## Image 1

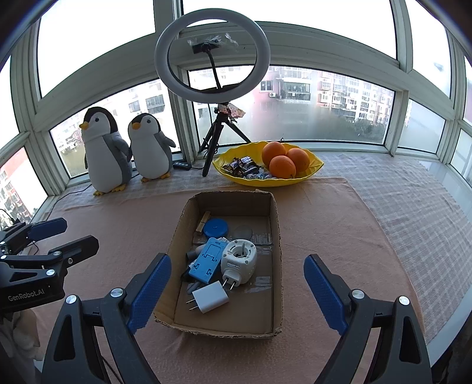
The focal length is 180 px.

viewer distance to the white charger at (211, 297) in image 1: 0.245 m.
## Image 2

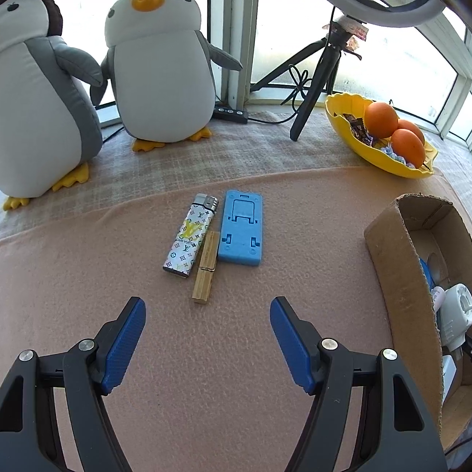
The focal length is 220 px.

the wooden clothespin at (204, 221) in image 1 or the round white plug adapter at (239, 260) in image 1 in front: The round white plug adapter.
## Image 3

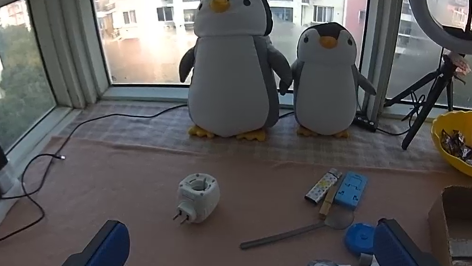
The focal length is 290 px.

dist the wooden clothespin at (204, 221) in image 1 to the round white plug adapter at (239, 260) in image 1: 0.140 m.
